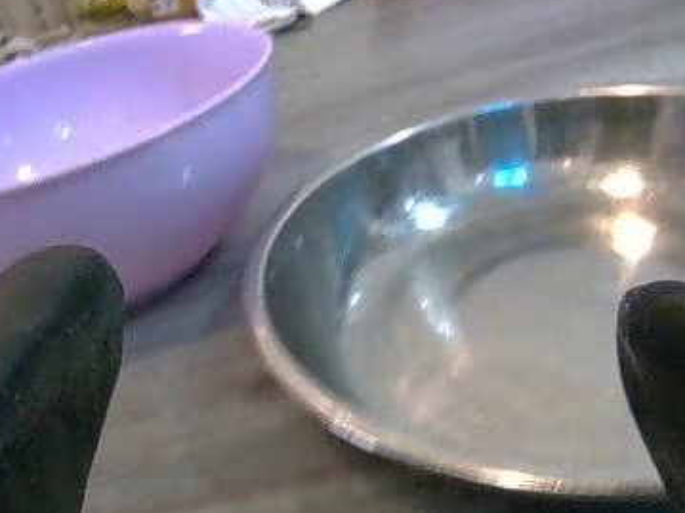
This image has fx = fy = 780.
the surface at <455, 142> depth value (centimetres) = 24.1
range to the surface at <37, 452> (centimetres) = 7.0
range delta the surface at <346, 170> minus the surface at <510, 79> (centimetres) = -12.1
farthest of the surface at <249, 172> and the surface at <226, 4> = surface at <226, 4>
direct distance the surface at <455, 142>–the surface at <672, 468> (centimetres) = 16.3
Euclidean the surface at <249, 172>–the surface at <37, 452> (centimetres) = 16.4
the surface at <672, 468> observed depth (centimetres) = 8.9
